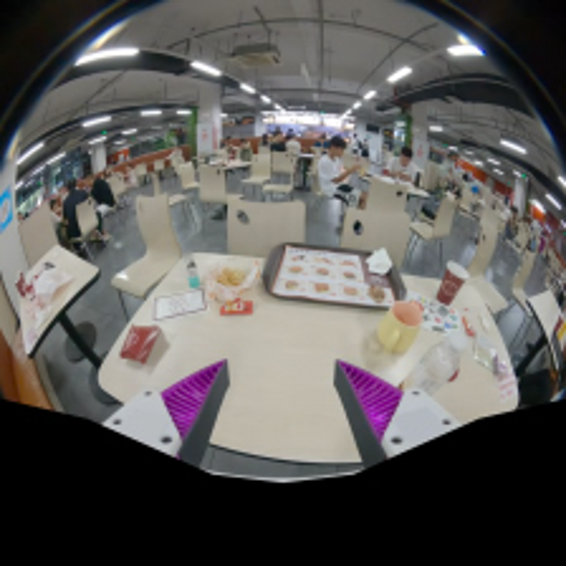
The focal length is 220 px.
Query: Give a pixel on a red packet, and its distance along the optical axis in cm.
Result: column 236, row 307, 57 cm
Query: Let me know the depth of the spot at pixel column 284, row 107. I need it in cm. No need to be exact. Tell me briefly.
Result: Approximately 595 cm.
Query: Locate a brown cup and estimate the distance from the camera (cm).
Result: column 453, row 284, 53 cm
